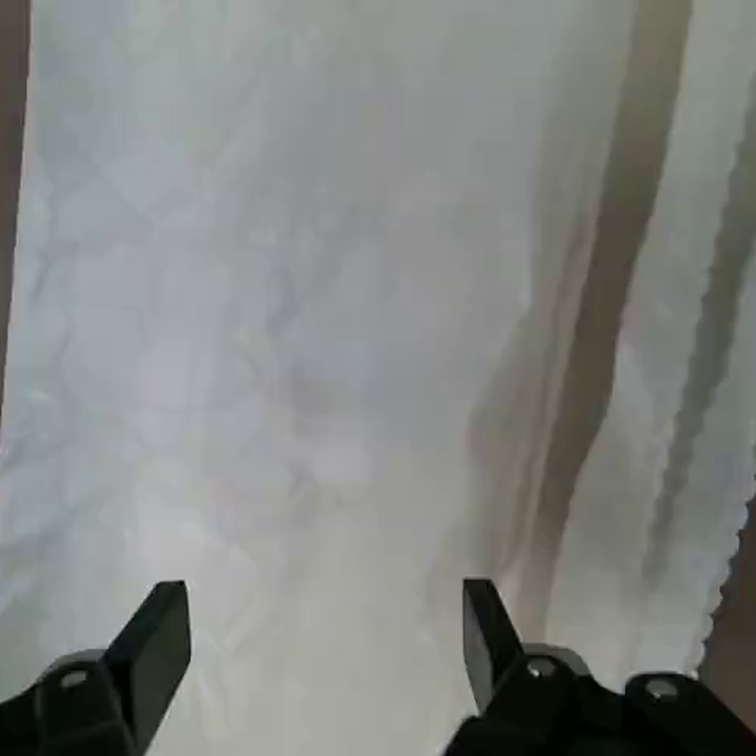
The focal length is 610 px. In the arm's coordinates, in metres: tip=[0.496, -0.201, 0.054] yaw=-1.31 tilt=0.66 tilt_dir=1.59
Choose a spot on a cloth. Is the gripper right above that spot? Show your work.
Cloth: pixel (337, 240)
Spot straight below the gripper: (427, 555)
Offset right in the image ≈ -0.034 m
Offset up in the image ≈ 0.106 m
Image right, in the arm's axes = (cos(yaw), sin(yaw)) = (cos(-1.31), sin(-1.31)) = (0.258, -0.966)
Image up, in the arm's axes = (-sin(yaw), cos(yaw)) = (0.966, 0.258)
Move = offset right · image right + offset up · image up = -0.034 · (0.258, -0.966) + 0.106 · (0.966, 0.258) = (0.094, 0.060) m
Goal = tip + move = (0.496, -0.201) + (0.094, 0.060) = (0.590, -0.141) m
Distance to move = √(0.094² + 0.060²) = 0.112 m
Lined up (within 0.02 m)? 0.112 ≥ 0.02, so no
